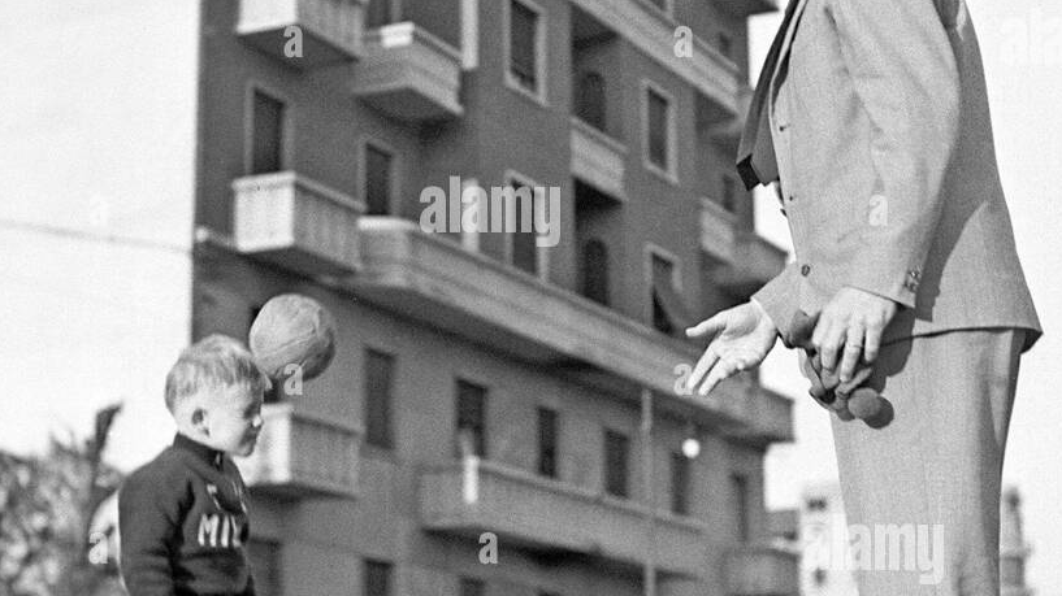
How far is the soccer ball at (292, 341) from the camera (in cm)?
546.9
